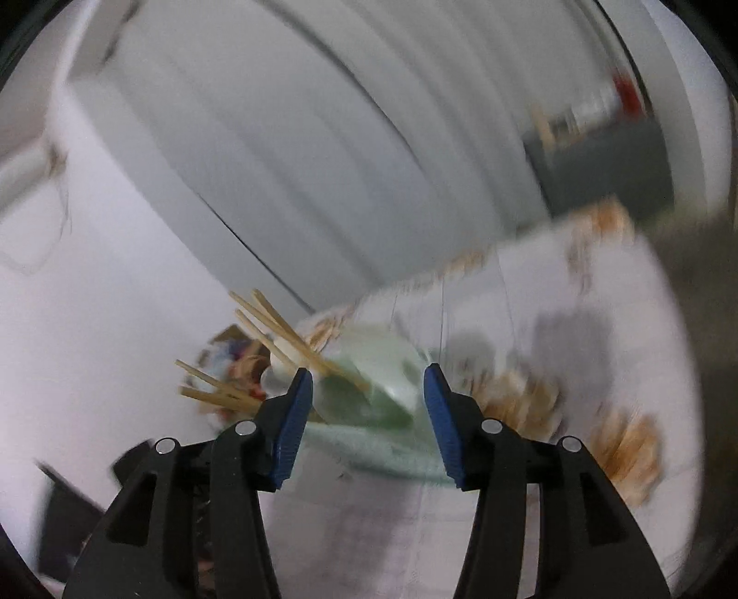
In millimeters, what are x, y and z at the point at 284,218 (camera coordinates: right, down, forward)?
(-393, -416, 1292)

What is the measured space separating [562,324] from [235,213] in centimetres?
145.0

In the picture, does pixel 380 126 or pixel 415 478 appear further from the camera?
pixel 380 126

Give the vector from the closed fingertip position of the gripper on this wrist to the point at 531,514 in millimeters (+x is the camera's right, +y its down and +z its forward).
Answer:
(131, 131, 22)

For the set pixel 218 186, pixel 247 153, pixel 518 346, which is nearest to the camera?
pixel 518 346

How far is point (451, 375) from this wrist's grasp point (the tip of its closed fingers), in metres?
0.224

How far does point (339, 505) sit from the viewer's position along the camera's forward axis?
0.913 feet

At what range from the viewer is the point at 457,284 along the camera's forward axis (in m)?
0.433

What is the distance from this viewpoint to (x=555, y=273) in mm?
306

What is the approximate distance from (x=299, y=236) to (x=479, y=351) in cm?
119.4

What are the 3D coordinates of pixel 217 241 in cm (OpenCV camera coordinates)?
(-74.6, -31.8, 127.1)

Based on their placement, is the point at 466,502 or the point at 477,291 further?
the point at 477,291

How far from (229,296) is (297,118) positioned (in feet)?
2.896

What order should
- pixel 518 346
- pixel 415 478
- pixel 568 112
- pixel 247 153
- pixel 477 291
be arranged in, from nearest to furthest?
pixel 415 478
pixel 518 346
pixel 477 291
pixel 568 112
pixel 247 153

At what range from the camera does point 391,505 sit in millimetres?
242

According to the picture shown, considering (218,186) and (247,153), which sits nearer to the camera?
(247,153)

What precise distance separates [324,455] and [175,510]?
1.155 feet

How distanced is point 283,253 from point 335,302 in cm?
39.8

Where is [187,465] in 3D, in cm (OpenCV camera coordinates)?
(-5.4, 4.9, 6.3)

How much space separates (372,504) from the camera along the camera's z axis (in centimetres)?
25.6

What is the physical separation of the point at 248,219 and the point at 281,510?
132.5 cm

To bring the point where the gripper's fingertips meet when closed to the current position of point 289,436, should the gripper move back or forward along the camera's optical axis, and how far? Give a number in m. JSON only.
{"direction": "back", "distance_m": 0.046}

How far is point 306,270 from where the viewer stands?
147.6 centimetres

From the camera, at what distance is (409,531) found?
20.7cm

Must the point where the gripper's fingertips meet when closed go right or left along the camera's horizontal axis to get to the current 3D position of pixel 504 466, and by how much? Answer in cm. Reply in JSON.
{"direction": "right", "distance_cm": 3.6}

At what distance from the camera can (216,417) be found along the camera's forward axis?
3.978 feet

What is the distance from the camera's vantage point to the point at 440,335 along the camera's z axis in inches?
15.11
